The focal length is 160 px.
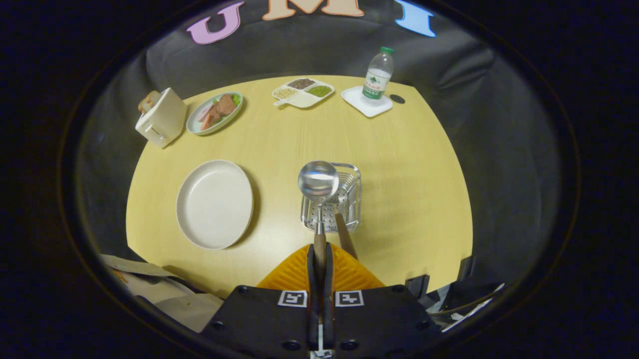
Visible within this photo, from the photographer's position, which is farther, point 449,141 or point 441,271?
point 449,141

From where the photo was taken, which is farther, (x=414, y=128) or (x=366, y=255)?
(x=414, y=128)

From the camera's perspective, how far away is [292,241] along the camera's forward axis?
298 mm

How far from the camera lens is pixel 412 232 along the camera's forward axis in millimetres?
307

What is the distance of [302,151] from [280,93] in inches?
10.12

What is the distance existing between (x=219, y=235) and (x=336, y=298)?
0.32 m

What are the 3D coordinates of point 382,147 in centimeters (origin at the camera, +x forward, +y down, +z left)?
(37.2, -10.9, -14.7)

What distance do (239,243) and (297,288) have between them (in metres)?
0.28

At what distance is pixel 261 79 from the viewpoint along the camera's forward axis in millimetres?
526

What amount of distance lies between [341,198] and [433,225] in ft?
0.79

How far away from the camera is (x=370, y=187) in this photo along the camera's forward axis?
0.34 metres

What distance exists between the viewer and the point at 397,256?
0.949 ft

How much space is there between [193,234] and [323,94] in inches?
21.61

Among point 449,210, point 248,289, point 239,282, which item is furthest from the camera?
point 449,210

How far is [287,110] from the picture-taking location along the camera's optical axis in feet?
1.33

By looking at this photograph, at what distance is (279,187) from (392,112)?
40.0 cm

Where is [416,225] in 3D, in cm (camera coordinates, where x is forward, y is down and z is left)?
(31.2, 10.0, -21.0)

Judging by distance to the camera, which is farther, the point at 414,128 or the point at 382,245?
the point at 414,128

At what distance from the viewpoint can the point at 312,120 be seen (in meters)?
0.39

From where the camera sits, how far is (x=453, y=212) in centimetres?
32.1

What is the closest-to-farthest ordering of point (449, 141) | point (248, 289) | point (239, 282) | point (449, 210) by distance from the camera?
point (248, 289)
point (239, 282)
point (449, 210)
point (449, 141)

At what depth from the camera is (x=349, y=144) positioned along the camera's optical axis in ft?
1.22

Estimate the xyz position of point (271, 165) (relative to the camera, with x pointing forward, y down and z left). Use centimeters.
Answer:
(35.3, -5.2, 11.5)
